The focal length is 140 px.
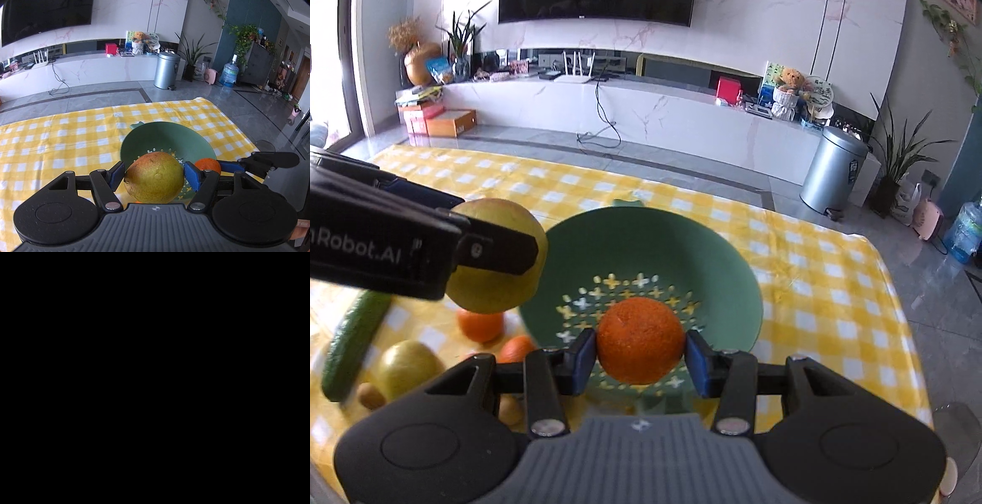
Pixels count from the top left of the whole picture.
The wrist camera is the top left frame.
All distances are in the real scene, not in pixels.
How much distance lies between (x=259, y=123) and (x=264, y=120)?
224 mm

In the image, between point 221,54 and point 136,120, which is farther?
point 221,54

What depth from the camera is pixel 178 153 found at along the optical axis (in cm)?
37.2

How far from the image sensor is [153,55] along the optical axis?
1630mm

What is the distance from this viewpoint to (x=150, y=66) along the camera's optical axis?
5.378ft

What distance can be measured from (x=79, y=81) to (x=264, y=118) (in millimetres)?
2425

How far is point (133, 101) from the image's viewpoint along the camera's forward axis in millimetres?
1338

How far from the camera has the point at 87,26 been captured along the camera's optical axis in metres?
1.197

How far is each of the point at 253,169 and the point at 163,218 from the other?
0.170m

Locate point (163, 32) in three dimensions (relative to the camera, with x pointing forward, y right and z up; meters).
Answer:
(1.599, 0.112, 1.292)

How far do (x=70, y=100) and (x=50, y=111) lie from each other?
0.229 m

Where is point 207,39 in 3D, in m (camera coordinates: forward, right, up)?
(1.862, 0.823, 1.418)

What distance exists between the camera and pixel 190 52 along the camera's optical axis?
5.944 ft

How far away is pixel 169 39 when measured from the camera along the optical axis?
170.1 cm

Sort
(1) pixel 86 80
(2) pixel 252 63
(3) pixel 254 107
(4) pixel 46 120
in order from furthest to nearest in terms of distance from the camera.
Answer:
(2) pixel 252 63 > (3) pixel 254 107 > (1) pixel 86 80 > (4) pixel 46 120

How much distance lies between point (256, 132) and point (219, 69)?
5.041ft

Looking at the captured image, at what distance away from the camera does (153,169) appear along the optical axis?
12.5cm

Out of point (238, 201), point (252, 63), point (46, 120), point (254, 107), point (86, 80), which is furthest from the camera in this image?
point (252, 63)

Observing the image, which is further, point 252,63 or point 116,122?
point 252,63

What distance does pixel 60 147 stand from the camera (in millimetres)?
330

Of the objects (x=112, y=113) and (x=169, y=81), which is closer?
(x=112, y=113)

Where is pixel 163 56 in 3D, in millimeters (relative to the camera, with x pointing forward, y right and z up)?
(1409, 86, 776)

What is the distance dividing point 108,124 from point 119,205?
394mm
